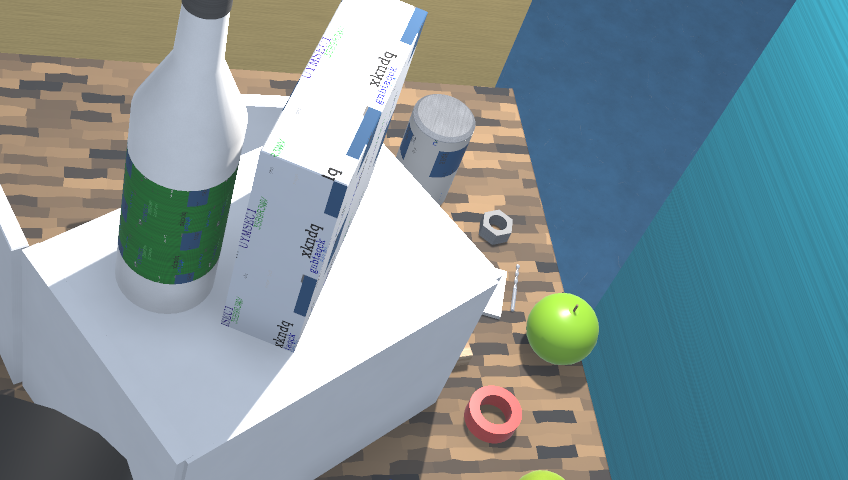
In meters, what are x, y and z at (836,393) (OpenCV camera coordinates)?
(0.452, 0.168, 1.341)

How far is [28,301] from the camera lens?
96.7cm

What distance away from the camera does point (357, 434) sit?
1.09m

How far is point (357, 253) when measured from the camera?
100.5cm

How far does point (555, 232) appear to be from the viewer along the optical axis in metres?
2.45

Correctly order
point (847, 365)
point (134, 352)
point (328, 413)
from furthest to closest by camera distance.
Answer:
point (847, 365) > point (328, 413) > point (134, 352)

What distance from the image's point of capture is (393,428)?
115.2cm

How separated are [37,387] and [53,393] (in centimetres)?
3.8

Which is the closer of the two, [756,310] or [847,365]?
[847,365]

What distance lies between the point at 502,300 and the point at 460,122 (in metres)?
0.19

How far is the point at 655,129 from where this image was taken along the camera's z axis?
2.71 meters

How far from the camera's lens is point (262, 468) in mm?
978

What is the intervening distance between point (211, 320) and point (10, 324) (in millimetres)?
197

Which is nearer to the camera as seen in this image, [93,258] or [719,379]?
[93,258]

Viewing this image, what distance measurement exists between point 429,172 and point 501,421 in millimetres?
267

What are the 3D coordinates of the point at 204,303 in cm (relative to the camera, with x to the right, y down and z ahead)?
(-16.8, 4.9, 93.9)

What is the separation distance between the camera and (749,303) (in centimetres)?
151.5
